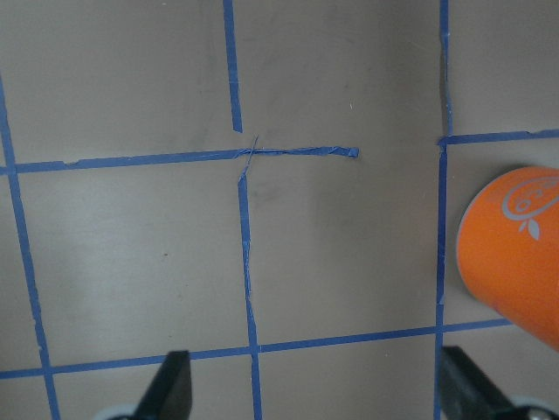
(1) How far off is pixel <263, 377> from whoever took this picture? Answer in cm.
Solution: Roughly 49.8 centimeters.
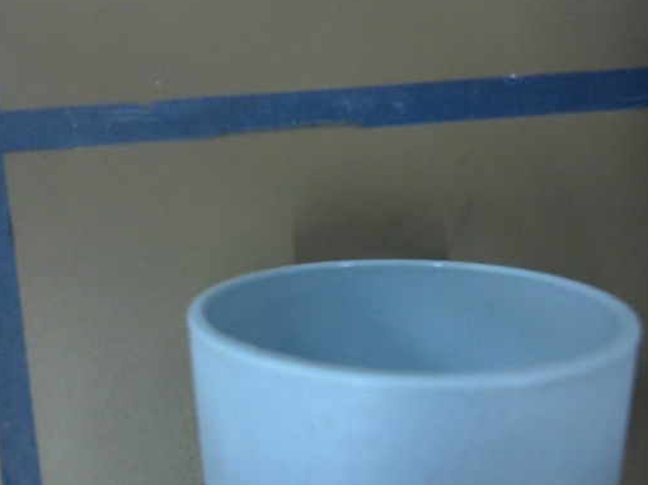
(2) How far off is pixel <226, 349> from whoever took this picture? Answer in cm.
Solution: Roughly 10.9 centimeters.
